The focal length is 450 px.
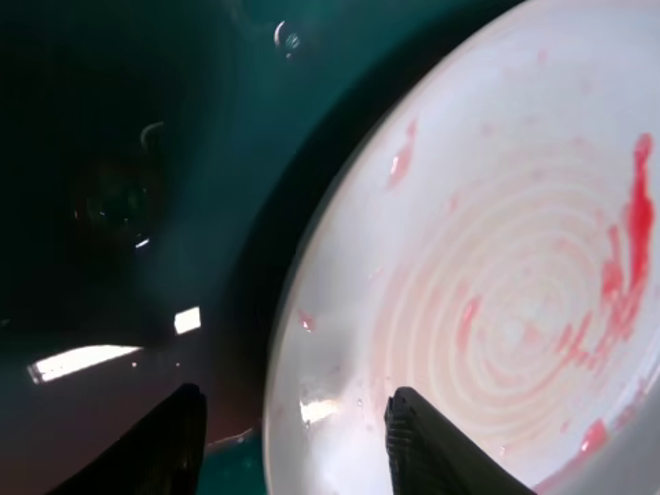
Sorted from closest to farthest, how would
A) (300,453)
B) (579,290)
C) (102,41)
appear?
(102,41) < (300,453) < (579,290)

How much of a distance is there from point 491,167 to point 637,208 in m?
0.07

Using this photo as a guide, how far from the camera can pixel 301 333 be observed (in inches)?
4.46

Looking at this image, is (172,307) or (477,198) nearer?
(172,307)

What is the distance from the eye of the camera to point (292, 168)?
103 millimetres

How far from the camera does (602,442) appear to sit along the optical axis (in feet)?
0.59

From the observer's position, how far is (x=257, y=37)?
0.284ft

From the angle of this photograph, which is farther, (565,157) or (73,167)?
(565,157)

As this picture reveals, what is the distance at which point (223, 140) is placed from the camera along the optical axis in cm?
9.2

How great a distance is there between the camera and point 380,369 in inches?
5.18

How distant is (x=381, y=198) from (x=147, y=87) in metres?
0.06

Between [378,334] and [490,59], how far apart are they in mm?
78

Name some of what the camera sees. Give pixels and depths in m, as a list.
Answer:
- tray floor (63,206): 0.082 m
- smeared plate (516,277): 0.144 m

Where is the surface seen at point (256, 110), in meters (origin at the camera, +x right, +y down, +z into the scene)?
(-0.016, -0.029, 0.093)

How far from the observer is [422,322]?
5.28 inches

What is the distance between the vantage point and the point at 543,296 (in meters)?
0.15

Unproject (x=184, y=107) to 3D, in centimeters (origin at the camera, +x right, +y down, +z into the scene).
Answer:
(-2.9, -2.7, 8.6)

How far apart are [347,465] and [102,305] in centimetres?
8.5
